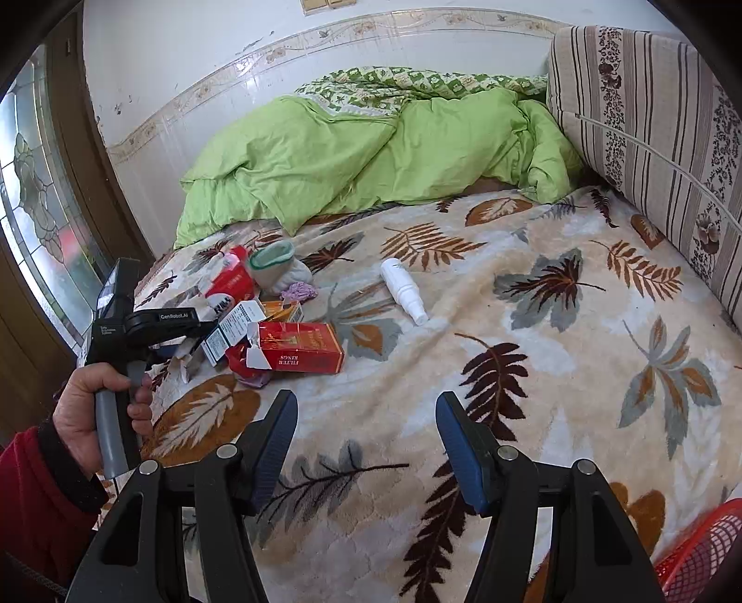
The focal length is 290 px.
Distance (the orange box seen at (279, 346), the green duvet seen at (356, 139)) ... 516 millimetres
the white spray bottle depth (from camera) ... 319 millimetres
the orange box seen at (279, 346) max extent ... 84 millimetres
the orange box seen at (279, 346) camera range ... 238 millimetres
